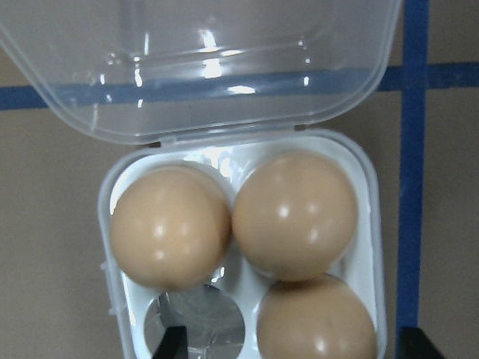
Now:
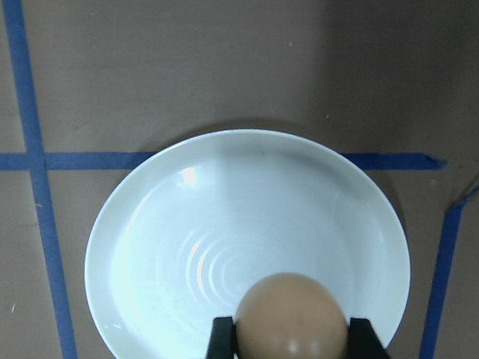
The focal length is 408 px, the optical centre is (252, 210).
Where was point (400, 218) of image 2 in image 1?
out of view
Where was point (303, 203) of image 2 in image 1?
out of view
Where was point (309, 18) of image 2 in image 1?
out of view
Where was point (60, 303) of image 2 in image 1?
out of view
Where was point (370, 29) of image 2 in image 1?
out of view
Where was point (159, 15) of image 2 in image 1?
out of view
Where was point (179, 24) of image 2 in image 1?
out of view
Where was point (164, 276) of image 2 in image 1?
out of view
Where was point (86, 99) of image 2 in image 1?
out of view
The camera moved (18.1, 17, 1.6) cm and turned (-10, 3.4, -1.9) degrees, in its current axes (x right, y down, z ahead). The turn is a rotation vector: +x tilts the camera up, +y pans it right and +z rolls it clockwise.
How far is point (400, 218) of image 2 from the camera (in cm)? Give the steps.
Same point in image 1: out of view, so can't triangulate
Depth ≈ 23.9 cm
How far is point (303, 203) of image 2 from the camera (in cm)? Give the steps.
Same point in image 1: out of view, so can't triangulate
Depth ≈ 23.0 cm
